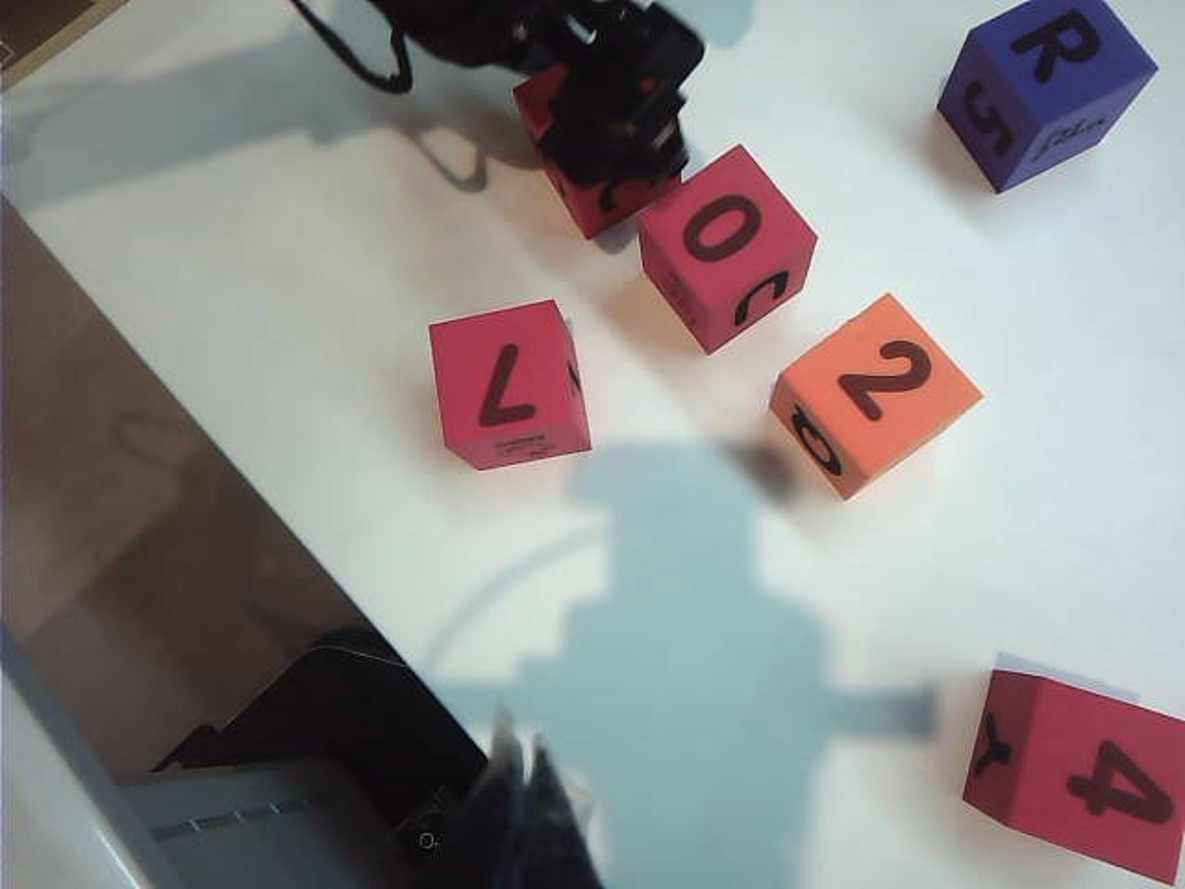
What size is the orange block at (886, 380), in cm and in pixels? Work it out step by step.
Physical size ≈ 6.2 cm
Edges: (804, 447), (934, 342)
Apparent size = √((934 - 804)² + (447 - 342)²) = 167 px
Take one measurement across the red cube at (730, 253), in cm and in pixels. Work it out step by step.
Physical size ≈ 6.3 cm
Edges: (683, 185), (770, 309)
Apparent size = √((770 - 683)² + (309 - 185)²) = 151 px
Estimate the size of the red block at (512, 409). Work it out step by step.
Physical size ≈ 6.4 cm
Edges: (494, 312), (522, 462)
Apparent size = √((522 - 494)² + (462 - 312)²) = 153 px
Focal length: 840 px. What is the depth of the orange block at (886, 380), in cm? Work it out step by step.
Depth = focal length × physical size / apparent size = 840 × 6.2 / 167 = 31.2 cm
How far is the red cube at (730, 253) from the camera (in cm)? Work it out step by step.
Depth = focal length × physical size / apparent size = 840 × 6.3 / 151 = 35.0 cm
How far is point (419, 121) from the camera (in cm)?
40.6
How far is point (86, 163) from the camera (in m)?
0.422
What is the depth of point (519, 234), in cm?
38.7
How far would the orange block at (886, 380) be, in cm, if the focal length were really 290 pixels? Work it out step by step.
Depth = focal length × physical size / apparent size = 290 × 6.2 / 167 = 10.8 cm
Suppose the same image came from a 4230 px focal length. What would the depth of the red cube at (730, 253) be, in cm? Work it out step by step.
Depth = focal length × physical size / apparent size = 4230 × 6.3 / 151 = 176.5 cm
